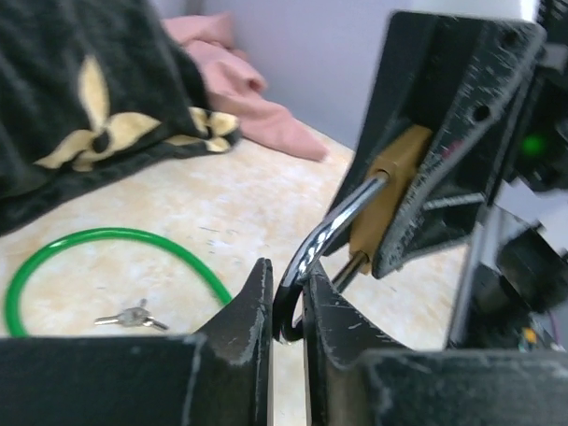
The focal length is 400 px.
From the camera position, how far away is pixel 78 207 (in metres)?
0.493

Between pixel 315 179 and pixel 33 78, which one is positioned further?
pixel 315 179

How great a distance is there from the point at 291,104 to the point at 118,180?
0.461 m

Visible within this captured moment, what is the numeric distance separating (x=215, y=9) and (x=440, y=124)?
815 millimetres

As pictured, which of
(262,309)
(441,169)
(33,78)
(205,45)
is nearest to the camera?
(262,309)

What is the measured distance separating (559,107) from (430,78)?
0.431 feet

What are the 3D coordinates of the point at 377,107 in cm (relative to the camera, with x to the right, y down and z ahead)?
(4.3, -4.8, 18.5)

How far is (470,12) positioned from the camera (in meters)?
0.185

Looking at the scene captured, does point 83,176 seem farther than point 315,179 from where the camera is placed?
No

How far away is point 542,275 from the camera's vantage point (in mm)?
450

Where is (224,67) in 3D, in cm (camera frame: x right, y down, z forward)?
(-9.8, -24.2, 67.3)

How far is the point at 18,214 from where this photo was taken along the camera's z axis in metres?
0.447

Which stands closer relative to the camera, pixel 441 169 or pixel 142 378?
pixel 142 378

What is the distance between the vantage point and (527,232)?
48.1cm

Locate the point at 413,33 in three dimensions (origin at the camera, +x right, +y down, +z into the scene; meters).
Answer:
(0.059, -0.083, 0.184)

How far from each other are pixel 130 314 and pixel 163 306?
3.4 centimetres

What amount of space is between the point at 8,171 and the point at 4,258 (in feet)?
0.318

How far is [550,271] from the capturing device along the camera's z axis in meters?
0.445

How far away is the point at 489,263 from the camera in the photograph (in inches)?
25.52

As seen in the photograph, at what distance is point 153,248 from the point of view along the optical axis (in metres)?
0.483

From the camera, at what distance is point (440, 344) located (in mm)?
504

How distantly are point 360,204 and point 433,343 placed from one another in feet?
1.397

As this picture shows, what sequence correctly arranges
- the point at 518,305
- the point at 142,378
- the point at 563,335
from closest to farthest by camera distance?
the point at 142,378 → the point at 518,305 → the point at 563,335
